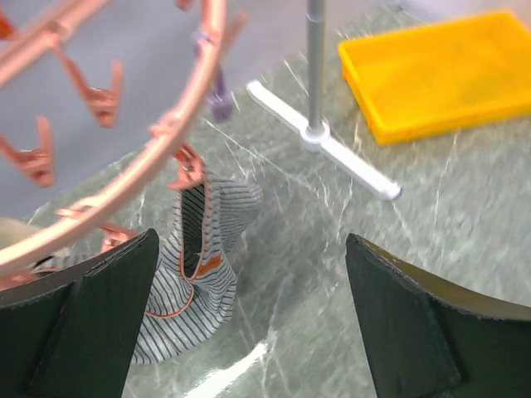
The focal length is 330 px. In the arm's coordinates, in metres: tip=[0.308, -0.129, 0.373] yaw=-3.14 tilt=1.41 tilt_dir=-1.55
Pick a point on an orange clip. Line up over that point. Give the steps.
Orange clip: at (102, 101)
Going straight down, the gripper lands at: (281, 342)
Gap right in the picture ≈ -0.122 m
Gap up in the picture ≈ 0.128 m
Picture right, in the arm's axes = (cos(yaw), sin(yaw)) = (cos(-3.14), sin(-3.14)) = (-1.000, -0.002)
Picture up, in the arm's axes = (-sin(yaw), cos(yaw)) = (0.002, -1.000)
Move = gap right × picture right + gap up × picture up = -0.122 × (-1.000, -0.002) + 0.128 × (0.002, -1.000) = (0.122, -0.128) m
Target = tip + move = (0.308, -0.129) + (0.122, -0.128) = (0.430, -0.257) m
Distance to move = √(0.122² + (-0.128)²) = 0.177 m
Lined up before the move (within 0.02 m)? 0.177 ≥ 0.02, so no
